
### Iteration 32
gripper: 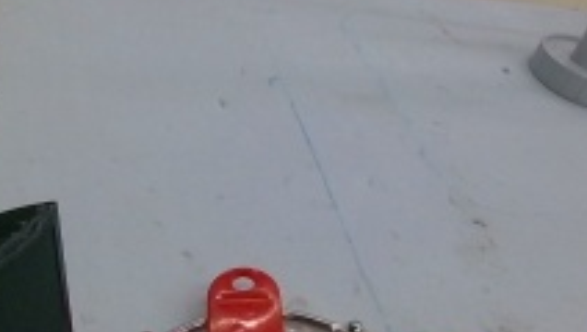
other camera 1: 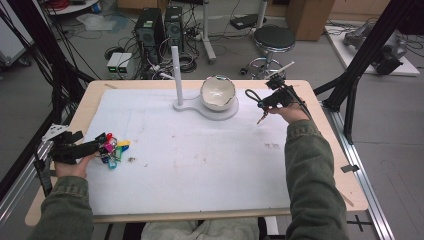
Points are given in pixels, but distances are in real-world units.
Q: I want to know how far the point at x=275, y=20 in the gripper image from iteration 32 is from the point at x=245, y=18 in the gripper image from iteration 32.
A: 1.7cm
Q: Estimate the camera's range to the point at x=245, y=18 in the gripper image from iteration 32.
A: 33.5cm

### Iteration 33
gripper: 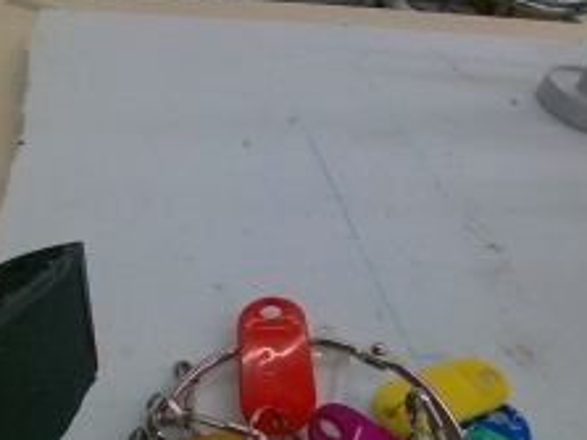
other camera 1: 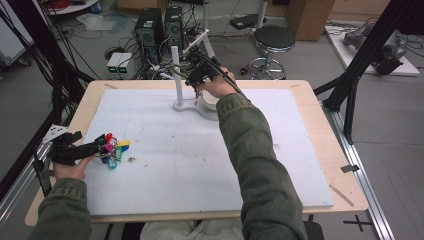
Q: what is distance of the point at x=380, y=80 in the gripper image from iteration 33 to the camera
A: 34.3cm
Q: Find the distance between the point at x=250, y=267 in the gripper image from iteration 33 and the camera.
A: 21.6cm
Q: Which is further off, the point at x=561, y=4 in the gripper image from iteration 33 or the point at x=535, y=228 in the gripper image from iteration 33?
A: the point at x=561, y=4 in the gripper image from iteration 33
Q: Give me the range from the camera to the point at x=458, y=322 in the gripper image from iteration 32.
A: 20.8cm
